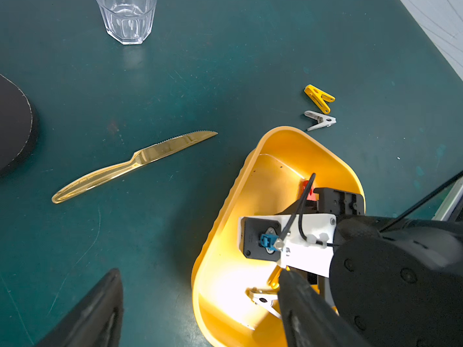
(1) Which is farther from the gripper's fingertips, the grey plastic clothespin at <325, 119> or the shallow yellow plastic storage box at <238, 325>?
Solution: grey plastic clothespin
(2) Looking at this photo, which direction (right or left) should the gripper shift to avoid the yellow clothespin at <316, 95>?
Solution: left
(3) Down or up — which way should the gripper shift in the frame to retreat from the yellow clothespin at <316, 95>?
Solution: down
